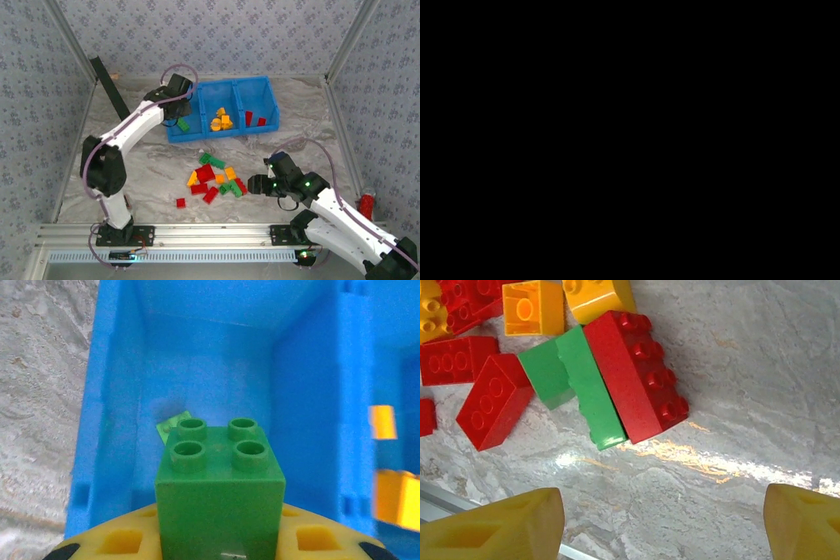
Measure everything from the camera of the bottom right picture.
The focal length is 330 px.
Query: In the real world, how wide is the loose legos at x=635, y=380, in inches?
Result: ~1.3 in
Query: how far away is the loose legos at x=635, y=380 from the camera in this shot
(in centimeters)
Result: ~15.3 cm
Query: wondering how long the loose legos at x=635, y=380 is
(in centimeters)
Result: ~6.2 cm
